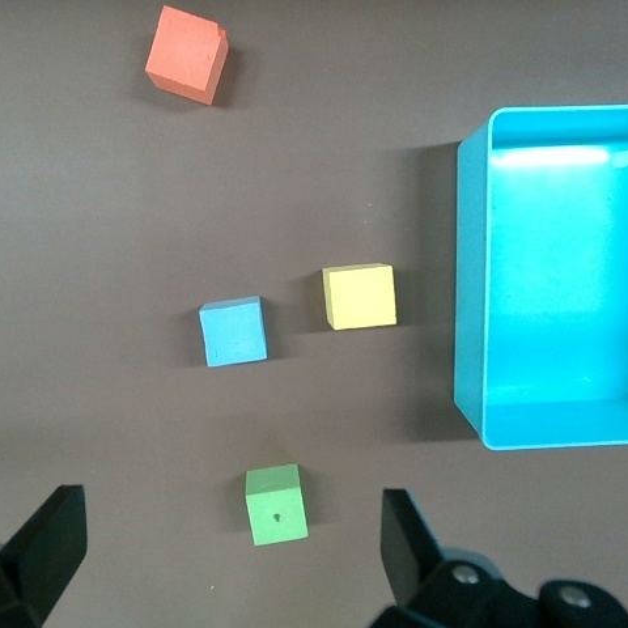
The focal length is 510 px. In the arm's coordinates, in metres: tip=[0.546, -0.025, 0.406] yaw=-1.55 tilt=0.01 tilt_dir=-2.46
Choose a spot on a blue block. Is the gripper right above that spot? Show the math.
Blue block: pixel (232, 323)
Where the gripper would land: (254, 332)
Offset right in the image ≈ -0.023 m
Offset up in the image ≈ 0.009 m
Image right, in the arm's axes = (cos(yaw), sin(yaw)) = (cos(-1.55), sin(-1.55)) = (0.021, -1.000)
Image up, in the arm's axes = (-sin(yaw), cos(yaw)) = (1.000, 0.021)
Move = offset right × image right + offset up × image up = -0.023 × (0.021, -1.000) + 0.009 × (1.000, 0.021) = (0.009, 0.023) m
New position = tip + move = (0.546, -0.025) + (0.009, 0.023) = (0.555, -0.002) m
Length of the move = √(0.009² + 0.023²) = 0.025 m
Lined up (within 0.02 m)? 0.025 ≥ 0.02, so no
